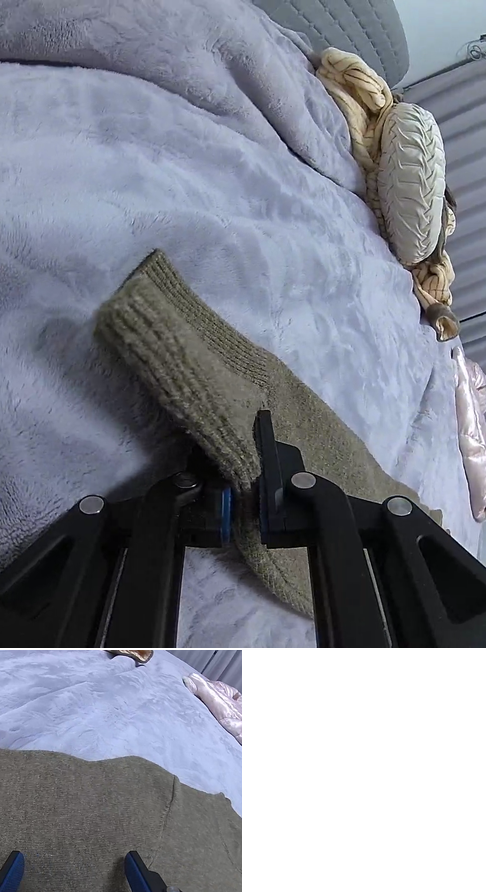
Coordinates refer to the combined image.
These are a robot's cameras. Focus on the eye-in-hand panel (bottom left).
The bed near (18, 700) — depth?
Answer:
That's 18.5 centimeters.
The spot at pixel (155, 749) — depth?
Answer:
That's 23.1 centimeters.
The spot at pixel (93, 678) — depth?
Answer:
That's 27.8 centimeters.
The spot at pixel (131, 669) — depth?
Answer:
That's 41.2 centimeters.
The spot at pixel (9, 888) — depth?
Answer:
That's 6.3 centimeters.
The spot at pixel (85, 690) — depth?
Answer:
That's 22.7 centimeters.
